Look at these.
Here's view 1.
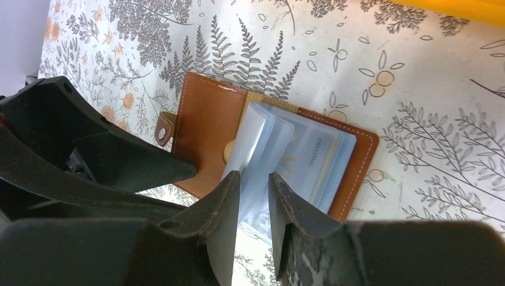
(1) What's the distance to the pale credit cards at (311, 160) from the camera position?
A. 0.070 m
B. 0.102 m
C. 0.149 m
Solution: C
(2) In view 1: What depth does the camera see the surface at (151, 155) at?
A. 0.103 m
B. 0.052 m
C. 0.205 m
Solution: C
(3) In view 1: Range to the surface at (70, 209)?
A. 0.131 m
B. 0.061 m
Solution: A
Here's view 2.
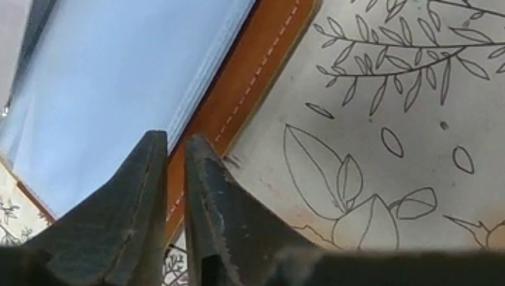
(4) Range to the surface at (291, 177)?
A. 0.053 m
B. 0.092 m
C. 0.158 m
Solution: C
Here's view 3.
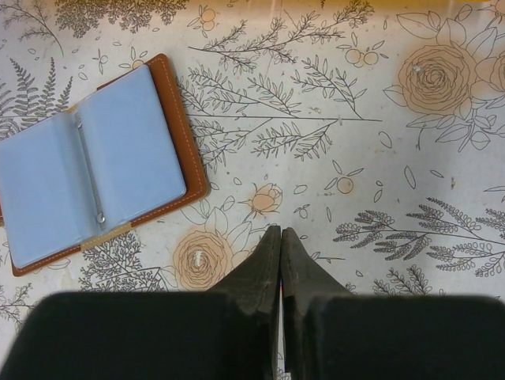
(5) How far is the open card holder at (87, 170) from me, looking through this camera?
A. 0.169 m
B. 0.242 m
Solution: B
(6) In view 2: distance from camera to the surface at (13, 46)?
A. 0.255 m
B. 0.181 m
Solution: B
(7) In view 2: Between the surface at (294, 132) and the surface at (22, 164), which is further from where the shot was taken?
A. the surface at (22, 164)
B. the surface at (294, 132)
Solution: A
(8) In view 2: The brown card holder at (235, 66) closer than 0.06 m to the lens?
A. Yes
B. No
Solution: B
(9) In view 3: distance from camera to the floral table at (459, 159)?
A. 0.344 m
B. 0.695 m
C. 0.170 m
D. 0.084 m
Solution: C
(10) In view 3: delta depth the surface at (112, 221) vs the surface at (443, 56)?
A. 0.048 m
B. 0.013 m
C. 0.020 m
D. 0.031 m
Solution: A
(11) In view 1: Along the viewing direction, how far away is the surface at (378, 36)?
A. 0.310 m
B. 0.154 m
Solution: B
